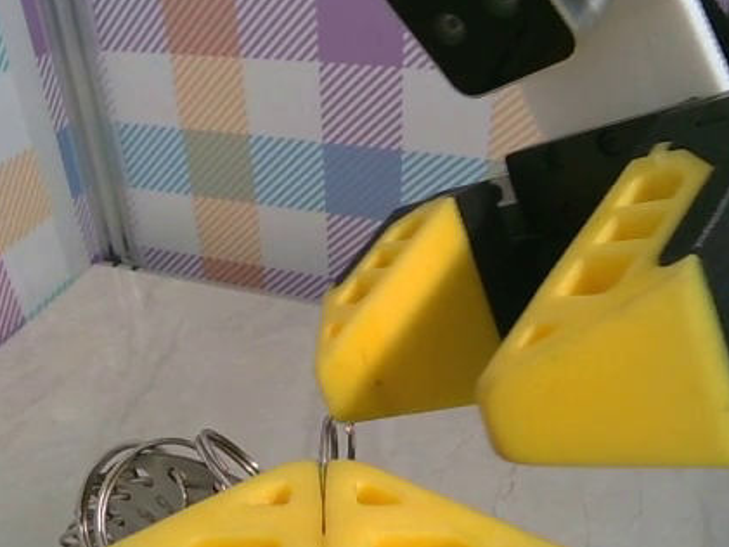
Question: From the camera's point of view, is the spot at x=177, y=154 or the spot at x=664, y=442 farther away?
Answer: the spot at x=177, y=154

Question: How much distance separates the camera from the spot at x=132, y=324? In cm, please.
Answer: ~72.9 cm

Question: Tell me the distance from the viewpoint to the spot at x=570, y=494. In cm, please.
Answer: ~54.6 cm

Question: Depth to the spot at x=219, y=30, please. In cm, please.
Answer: ~69.5 cm

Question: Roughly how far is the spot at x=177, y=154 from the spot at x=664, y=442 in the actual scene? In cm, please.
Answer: ~75.8 cm

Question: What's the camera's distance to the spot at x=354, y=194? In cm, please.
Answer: ~75.4 cm

